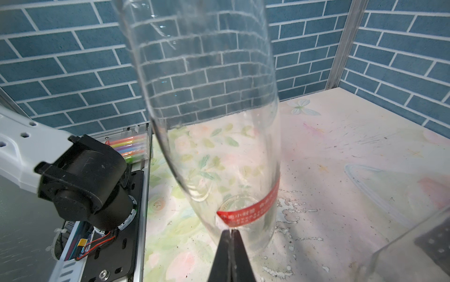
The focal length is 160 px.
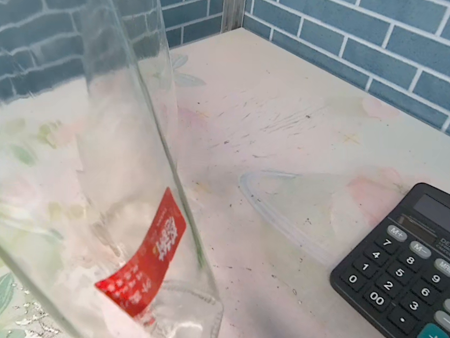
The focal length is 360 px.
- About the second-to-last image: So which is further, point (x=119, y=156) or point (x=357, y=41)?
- Point (x=357, y=41)
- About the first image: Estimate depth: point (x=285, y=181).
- 337 millimeters
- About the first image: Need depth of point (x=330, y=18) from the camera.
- 531 millimeters
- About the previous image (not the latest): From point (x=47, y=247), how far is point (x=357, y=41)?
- 975 millimeters
